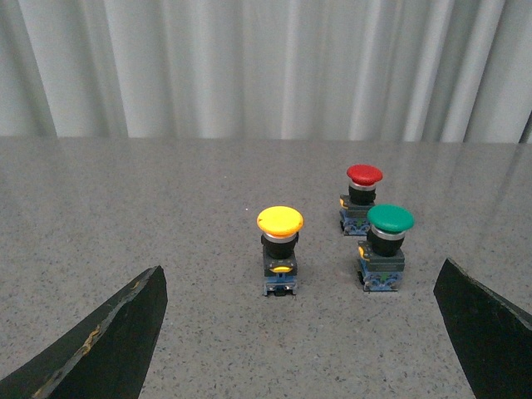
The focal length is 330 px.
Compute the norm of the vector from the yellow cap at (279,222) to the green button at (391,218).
94 millimetres
